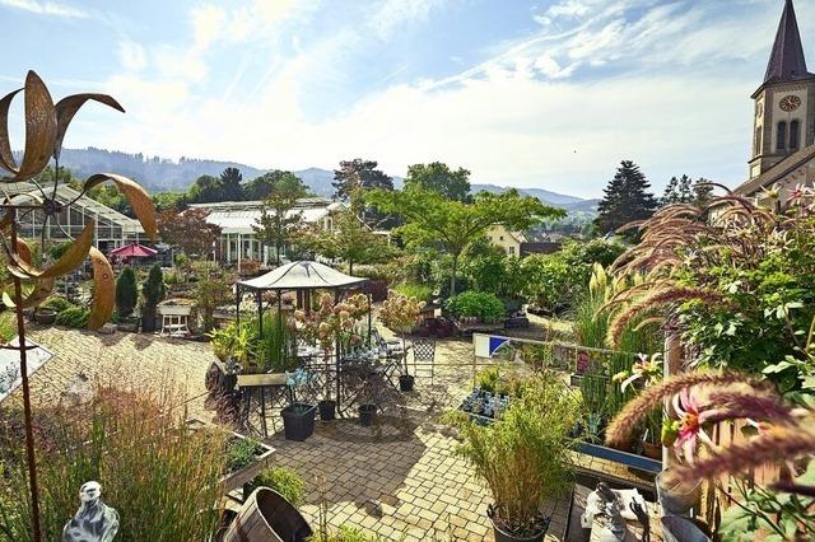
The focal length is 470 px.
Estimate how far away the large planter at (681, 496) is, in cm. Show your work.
Endpoints: (666, 470), (666, 514)
Real size: about 28.6 cm
Apparent size = 514 - 470 = 44 px
Distance from the camera = focal length * real size / apparent size = 470 * 28.6 / 44 = 305.5 cm
